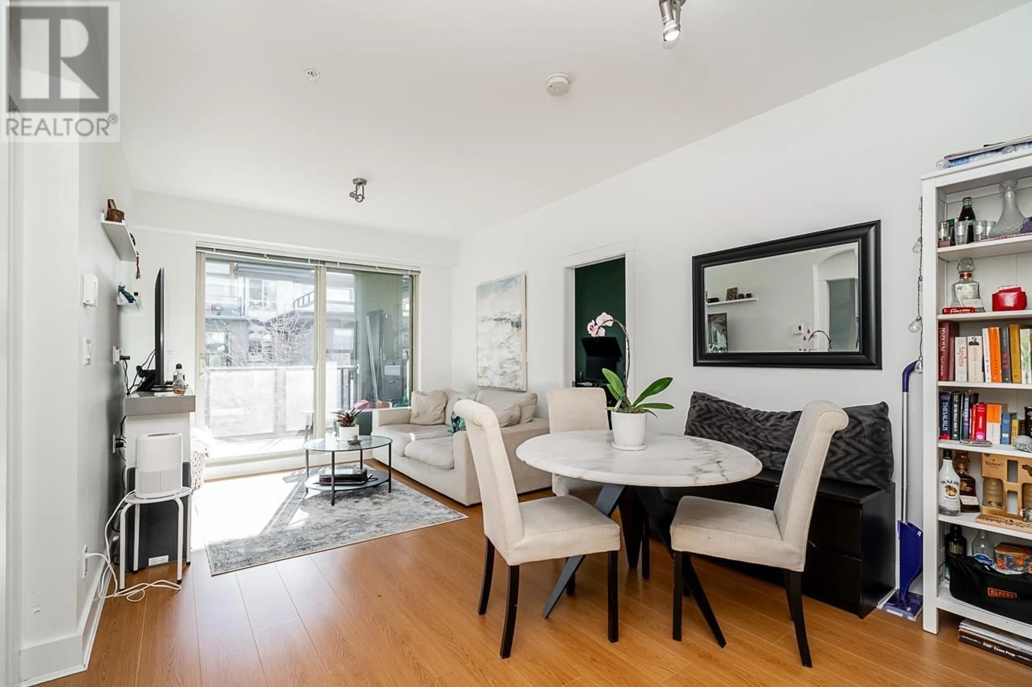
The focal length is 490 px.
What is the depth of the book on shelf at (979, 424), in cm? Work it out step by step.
Endpoints: (980, 403), (980, 441)
Actual size ≈ 15.8 cm
Size in the image = 441 - 403 = 38 px
Distance from the camera = focal length · actual size / size in the image = 490 · 15.8 / 38 = 203.7 cm
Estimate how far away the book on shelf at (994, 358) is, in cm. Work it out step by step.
Endpoints: (992, 326), (996, 383)
Actual size ≈ 23.0 cm
Size in the image = √((996 - 992)² + (383 - 326)²) = 57 px
Distance from the camera = focal length · actual size / size in the image = 490 · 23.0 / 57 = 197.7 cm
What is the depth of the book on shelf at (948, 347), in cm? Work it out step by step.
Endpoints: (948, 320), (943, 381)
Actual size ≈ 26.2 cm
Size in the image = √((948 - 943)² + (381 - 320)²) = 61 px
Distance from the camera = focal length · actual size / size in the image = 490 · 26.2 / 61 = 210.5 cm
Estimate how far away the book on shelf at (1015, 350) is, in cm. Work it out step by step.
Endpoints: (1013, 324), (1016, 383)
Actual size ≈ 23.7 cm
Size in the image = √((1016 - 1013)² + (383 - 324)²) = 59 px
Distance from the camera = focal length · actual size / size in the image = 490 · 23.7 / 59 = 196.8 cm
